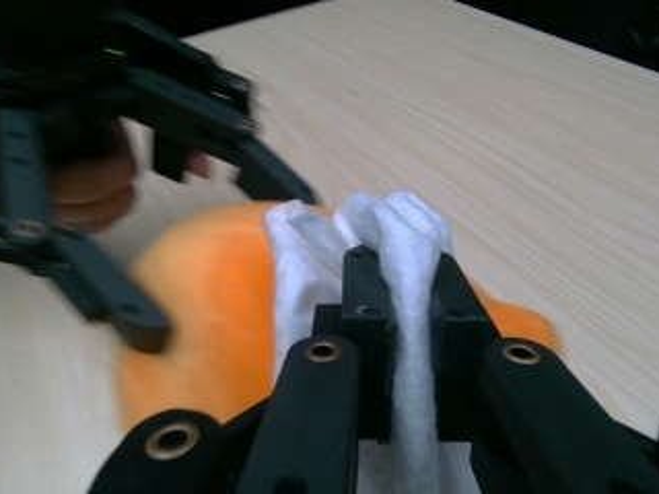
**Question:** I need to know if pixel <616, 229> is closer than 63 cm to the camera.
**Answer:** yes

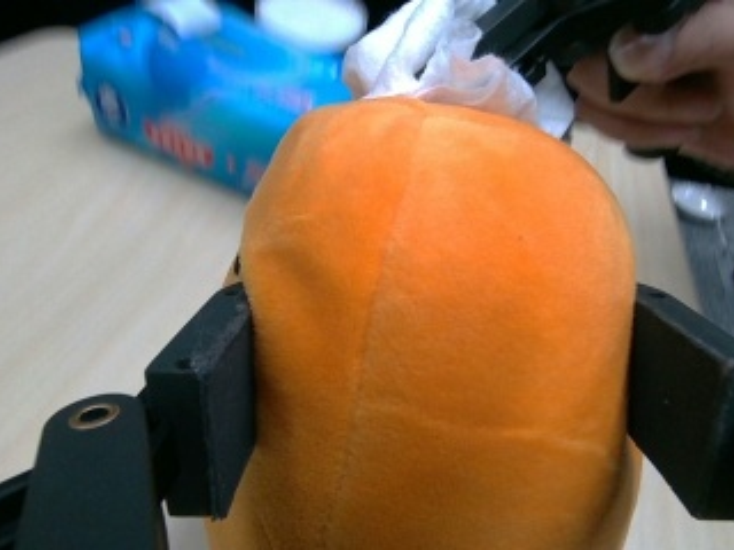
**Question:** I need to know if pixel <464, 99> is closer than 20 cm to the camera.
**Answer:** yes

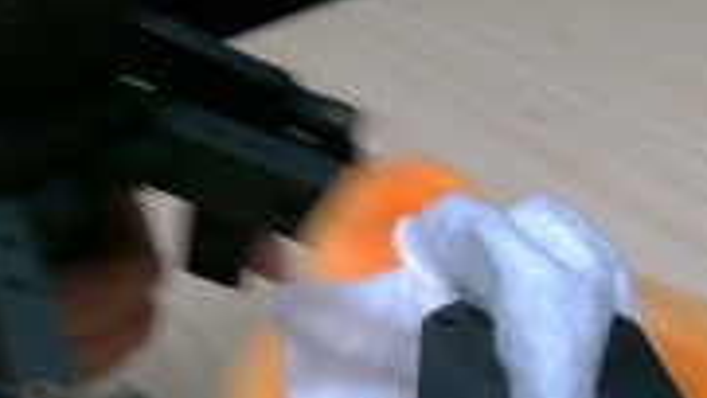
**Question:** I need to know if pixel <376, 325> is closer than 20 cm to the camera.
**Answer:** yes

